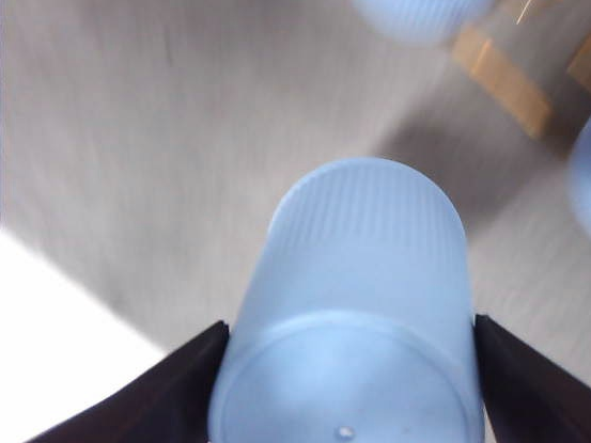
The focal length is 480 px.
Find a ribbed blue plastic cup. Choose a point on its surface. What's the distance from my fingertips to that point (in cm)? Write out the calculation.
Where the fingertips would meet: at (353, 335), depth ≈ 12.3 cm
Ribbed blue plastic cup: at (346, 378), depth ≈ 8.9 cm
Forward = object depth - fingertip depth = 8.9 - 12.3 = -3.4 cm
Right of the fingertips ≈ -0.1 cm
Down from the fingertips ≈ 0.0 cm
Straight-line distance = √(forward² + right² + down²) = √((-3.4)² + (-0.1)² + 0.0²) = 3.4 cm
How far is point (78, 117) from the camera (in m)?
0.288
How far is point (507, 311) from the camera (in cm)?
30.2
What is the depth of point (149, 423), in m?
0.082
